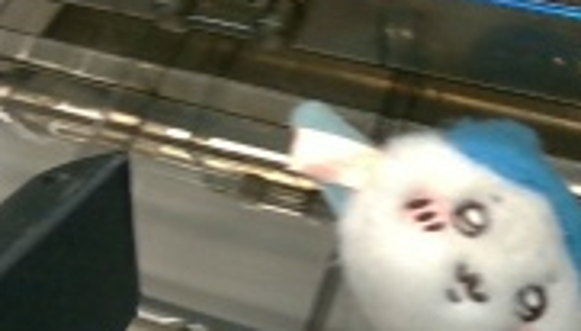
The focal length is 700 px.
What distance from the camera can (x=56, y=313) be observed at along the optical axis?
7.7 centimetres

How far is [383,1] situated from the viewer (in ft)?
0.500

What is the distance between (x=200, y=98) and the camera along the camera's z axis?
261 mm

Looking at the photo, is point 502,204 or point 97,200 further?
point 502,204

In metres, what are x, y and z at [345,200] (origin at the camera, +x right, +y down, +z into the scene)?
(0.013, 0.008, 0.159)

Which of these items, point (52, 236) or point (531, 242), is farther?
point (531, 242)

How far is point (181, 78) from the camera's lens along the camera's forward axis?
0.267m

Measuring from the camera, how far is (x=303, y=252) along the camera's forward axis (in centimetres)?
22.4

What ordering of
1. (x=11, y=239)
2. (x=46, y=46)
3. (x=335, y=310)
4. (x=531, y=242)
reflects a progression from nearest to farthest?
1. (x=11, y=239)
2. (x=531, y=242)
3. (x=335, y=310)
4. (x=46, y=46)

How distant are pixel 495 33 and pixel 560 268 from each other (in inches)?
2.05

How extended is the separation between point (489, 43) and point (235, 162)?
0.379 ft

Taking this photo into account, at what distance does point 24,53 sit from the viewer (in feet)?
0.875

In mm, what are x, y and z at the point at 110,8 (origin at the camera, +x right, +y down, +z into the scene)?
(-46, -41, 185)

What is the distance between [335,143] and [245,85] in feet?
0.363

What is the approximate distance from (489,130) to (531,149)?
10mm

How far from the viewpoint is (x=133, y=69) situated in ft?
0.886

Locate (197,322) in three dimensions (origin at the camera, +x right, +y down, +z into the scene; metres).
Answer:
(-0.019, 0.033, 0.153)

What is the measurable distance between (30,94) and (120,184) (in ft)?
0.625

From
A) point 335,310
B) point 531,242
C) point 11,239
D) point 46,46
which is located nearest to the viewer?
point 11,239

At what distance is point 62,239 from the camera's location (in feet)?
0.256

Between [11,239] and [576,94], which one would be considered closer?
[11,239]

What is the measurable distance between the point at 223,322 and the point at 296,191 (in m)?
0.090

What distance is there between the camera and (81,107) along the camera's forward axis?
0.857 ft
